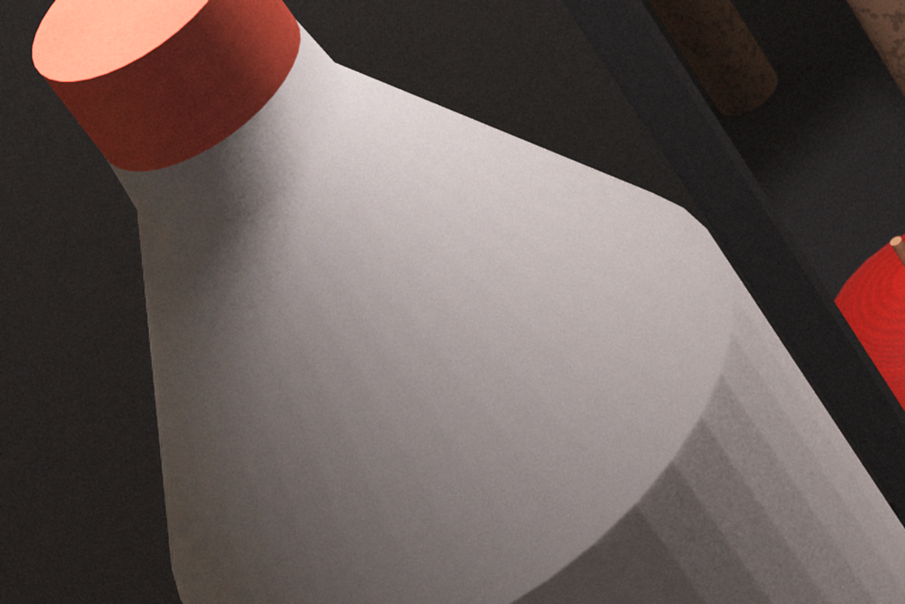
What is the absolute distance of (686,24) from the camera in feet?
3.076

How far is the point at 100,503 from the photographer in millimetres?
639

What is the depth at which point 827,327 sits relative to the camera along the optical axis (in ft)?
2.060

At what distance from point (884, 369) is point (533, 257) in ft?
0.925

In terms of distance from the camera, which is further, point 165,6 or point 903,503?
point 903,503

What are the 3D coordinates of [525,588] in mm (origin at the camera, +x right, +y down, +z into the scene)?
(9, 36, 470)

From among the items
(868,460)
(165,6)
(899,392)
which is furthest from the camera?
(899,392)

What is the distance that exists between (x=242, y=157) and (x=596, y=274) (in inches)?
1.98

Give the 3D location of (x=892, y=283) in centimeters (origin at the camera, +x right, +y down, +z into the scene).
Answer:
(9.0, -0.4, 75.6)

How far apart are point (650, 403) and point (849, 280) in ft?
0.999

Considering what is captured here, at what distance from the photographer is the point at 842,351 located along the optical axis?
63.1 centimetres

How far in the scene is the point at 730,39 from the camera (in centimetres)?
94.3

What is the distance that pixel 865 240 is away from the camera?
0.890m

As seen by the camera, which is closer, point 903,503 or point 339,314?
point 339,314

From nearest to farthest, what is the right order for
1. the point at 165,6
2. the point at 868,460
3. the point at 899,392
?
1. the point at 165,6
2. the point at 868,460
3. the point at 899,392

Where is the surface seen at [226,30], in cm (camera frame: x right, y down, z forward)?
(-2.8, -3.3, 45.6)

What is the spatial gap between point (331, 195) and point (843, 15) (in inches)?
20.23

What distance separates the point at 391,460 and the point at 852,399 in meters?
0.185

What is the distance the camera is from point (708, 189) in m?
0.610

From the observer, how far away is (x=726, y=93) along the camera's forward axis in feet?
3.120

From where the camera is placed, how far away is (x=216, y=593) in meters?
0.492

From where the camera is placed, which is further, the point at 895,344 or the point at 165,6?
the point at 895,344
